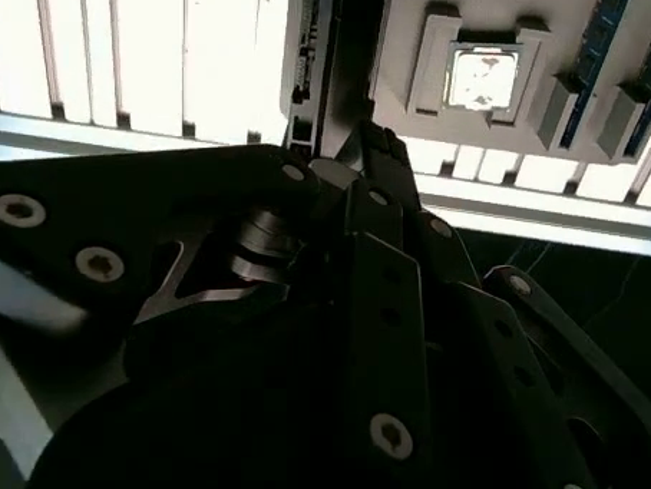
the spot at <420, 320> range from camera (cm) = 8.9
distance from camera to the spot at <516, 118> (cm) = 30.7
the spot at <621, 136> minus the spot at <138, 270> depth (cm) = 22.1
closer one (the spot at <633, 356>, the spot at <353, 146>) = spot at <353, 146>
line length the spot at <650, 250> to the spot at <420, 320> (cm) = 35.3
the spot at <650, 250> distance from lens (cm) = 37.7
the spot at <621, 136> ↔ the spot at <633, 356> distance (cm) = 152.0
